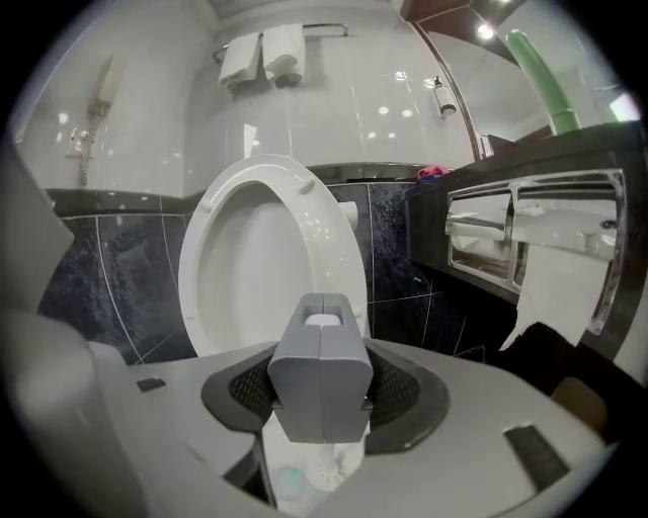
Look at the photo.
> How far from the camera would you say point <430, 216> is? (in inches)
Close to 13.1 in.
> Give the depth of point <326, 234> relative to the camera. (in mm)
218 mm, roughly.
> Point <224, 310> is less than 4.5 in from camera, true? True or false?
False
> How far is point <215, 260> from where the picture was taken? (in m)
I'd say 0.242 m.
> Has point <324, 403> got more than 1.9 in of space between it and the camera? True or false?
True
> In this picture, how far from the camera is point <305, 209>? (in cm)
It's about 22.2 cm away.
